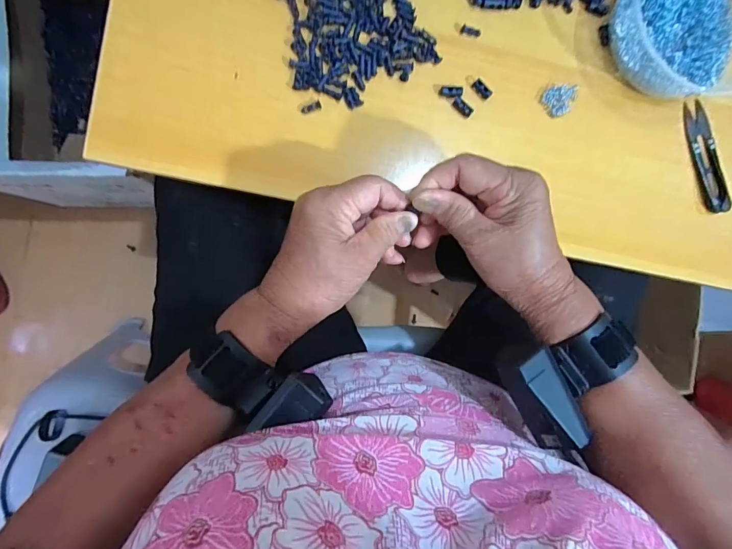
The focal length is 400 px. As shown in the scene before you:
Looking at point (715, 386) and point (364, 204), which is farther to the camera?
point (715, 386)

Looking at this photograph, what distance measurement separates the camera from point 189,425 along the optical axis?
0.822 ft

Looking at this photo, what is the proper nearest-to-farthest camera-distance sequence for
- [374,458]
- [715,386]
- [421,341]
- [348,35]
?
[374,458], [348,35], [421,341], [715,386]

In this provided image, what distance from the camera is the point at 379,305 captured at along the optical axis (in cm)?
84.2

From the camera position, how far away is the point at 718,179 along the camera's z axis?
1.179 ft

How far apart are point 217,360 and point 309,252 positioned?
0.090 m

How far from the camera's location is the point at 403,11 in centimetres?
33.4

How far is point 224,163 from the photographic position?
32.7cm

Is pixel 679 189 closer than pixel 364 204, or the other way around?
pixel 364 204

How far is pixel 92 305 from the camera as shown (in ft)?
2.797

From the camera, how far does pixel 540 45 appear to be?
0.349 metres

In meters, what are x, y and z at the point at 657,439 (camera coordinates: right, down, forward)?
(0.179, 0.101, 0.246)

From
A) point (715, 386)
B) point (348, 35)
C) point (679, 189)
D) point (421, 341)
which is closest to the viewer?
point (348, 35)

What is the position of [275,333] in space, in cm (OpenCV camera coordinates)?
(-5.9, 3.9, 26.3)

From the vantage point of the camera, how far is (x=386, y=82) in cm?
33.6

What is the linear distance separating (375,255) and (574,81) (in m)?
0.246

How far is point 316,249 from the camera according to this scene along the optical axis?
260 millimetres

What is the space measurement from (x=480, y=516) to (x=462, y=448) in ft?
0.115

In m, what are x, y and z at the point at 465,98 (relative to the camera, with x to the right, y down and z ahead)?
(0.085, -0.150, 0.342)

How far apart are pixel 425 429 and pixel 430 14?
0.328m

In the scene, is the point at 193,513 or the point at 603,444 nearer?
the point at 193,513

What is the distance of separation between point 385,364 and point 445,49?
27.0 cm

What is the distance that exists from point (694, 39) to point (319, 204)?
1.169 feet
